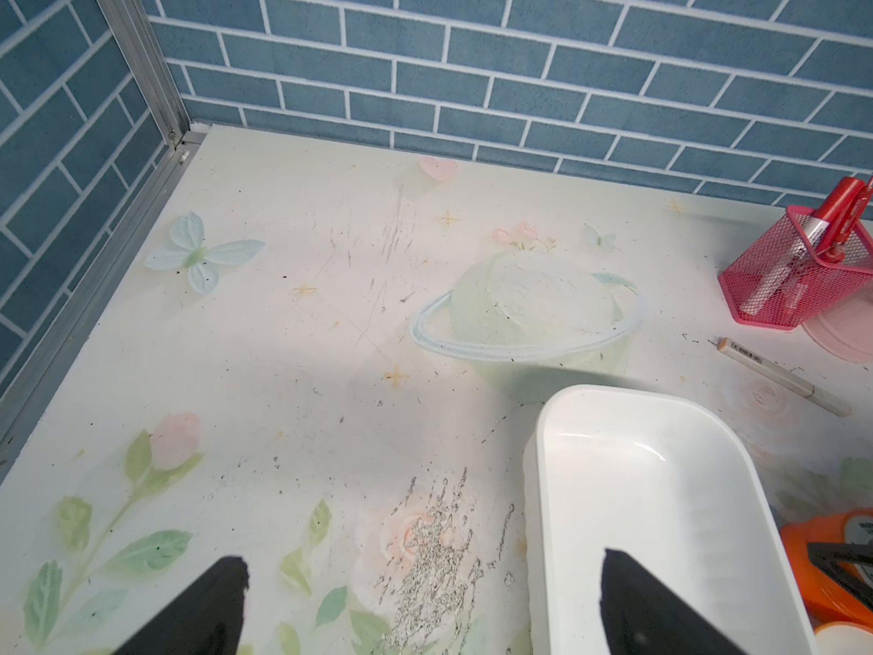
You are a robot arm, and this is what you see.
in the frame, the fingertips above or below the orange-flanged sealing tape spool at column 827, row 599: above
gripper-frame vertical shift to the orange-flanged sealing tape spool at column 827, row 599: down by 17.7 centimetres
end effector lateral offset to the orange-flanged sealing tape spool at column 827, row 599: right by 28.9 centimetres
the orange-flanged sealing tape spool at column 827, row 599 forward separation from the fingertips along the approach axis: 9.4 centimetres
